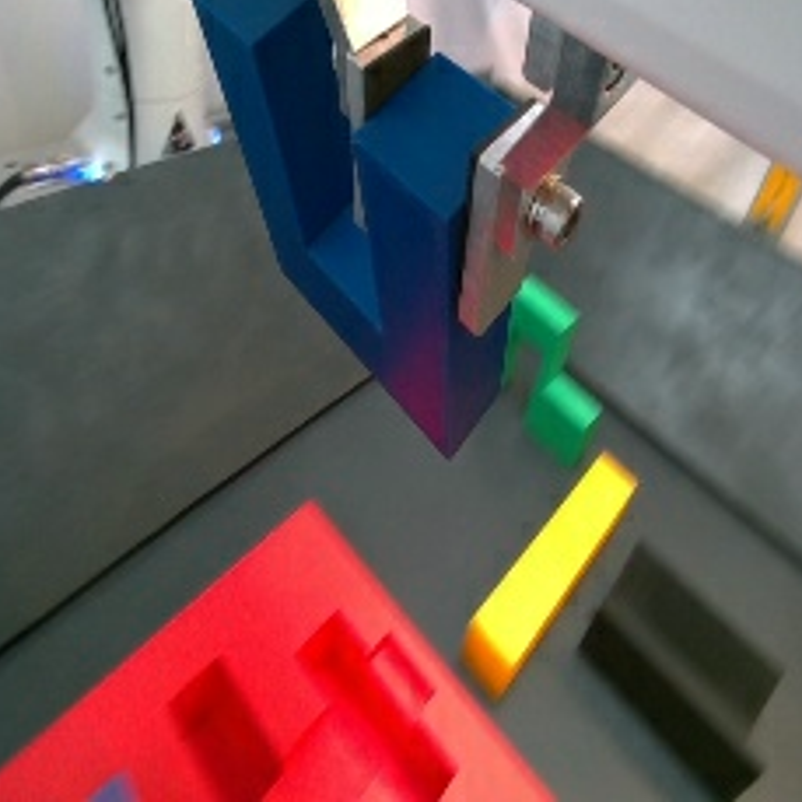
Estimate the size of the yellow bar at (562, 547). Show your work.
True size ≈ 20.3 cm
Endpoints: (475, 674), (618, 467)
Size in pixels = √((618 - 475)² + (674 - 467)²) = 252 px
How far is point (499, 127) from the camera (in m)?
0.115
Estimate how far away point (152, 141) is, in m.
0.554
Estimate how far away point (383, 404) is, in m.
0.559
